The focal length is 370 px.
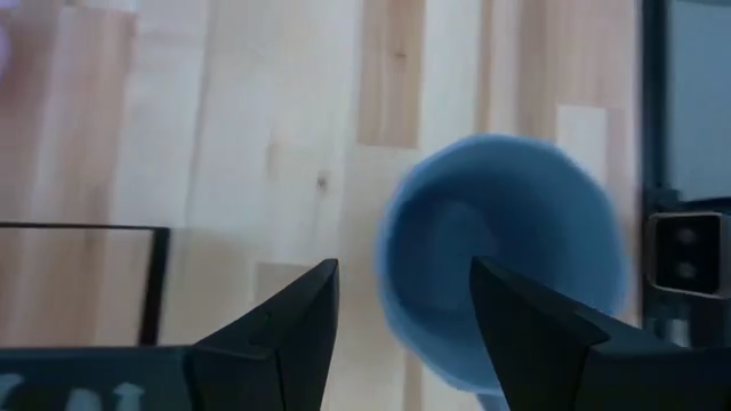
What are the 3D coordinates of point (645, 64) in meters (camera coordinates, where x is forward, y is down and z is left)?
(0.235, -0.093, -0.178)

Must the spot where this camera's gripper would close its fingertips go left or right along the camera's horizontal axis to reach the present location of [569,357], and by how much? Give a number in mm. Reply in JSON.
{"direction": "right", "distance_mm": 23}

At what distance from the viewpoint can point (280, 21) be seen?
22.4cm

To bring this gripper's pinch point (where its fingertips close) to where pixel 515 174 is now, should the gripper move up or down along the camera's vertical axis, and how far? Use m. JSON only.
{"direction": "up", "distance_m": 0.033}

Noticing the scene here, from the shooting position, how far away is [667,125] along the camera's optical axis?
0.232 metres

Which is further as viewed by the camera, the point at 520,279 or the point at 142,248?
the point at 142,248

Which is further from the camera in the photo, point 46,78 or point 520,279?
point 46,78

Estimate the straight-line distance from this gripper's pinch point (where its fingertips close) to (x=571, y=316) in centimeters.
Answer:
5.0

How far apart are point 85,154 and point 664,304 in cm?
35.1

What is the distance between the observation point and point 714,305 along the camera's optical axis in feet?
0.638

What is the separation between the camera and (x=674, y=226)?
20.6 cm

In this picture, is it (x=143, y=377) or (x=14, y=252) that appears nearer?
(x=143, y=377)

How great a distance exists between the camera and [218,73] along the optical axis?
220 mm

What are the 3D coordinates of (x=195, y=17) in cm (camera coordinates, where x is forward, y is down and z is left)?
(22.1, -11.6, 10.4)

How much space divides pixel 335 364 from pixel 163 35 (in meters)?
0.219

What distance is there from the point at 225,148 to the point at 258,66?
0.175 ft

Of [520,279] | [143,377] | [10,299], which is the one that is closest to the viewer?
[143,377]

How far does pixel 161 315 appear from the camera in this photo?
0.207 m

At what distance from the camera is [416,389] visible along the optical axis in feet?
0.693

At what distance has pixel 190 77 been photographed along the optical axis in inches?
8.61

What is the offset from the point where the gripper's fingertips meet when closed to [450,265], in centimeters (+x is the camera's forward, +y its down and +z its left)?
(9.7, 1.2, -3.5)

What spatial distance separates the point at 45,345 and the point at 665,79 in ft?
1.324

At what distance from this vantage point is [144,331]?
0.205 meters

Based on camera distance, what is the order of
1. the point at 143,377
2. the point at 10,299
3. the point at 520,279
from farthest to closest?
1. the point at 10,299
2. the point at 520,279
3. the point at 143,377

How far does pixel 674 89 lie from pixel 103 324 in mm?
374

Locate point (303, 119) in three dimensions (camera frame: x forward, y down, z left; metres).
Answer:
(0.220, -0.054, 0.039)

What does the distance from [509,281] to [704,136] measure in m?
0.240
